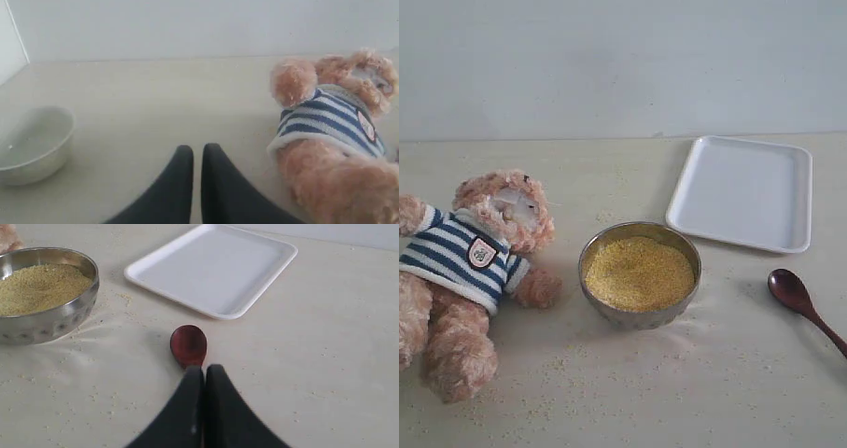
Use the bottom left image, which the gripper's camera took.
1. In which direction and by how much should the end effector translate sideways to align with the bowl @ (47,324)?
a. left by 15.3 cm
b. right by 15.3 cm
a
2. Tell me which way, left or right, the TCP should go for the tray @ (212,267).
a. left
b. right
b
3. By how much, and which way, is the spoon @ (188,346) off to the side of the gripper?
left by 1.8 cm
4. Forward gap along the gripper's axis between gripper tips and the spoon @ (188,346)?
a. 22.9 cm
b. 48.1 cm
a
